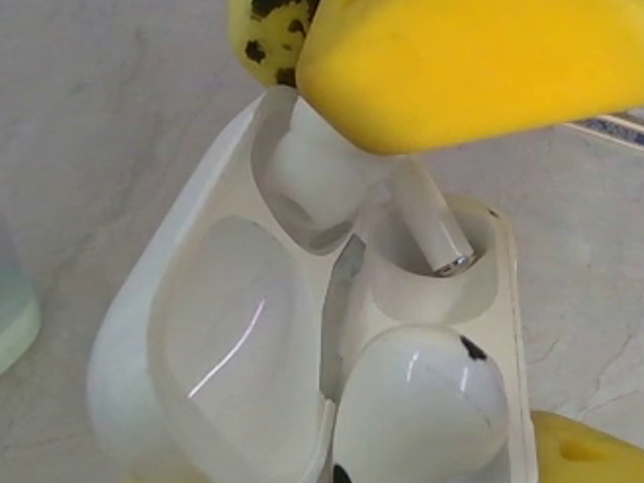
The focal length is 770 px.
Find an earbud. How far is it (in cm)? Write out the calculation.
Pixel: (423, 415)
Opposite edges: (335, 430), (506, 438)
Apparent span = sqrt((506 - 335)**2 + (438 - 430)**2) = 171 px
Physical span ~ 1.6 cm
Distance from the camera = focal length * physical span / apparent span = 770 * 1.6 / 171 = 7.2 cm
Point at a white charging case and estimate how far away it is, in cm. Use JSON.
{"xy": [237, 325], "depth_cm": 6.9}
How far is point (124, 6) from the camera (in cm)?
53.1
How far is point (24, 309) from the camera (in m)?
0.302
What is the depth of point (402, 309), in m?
0.083
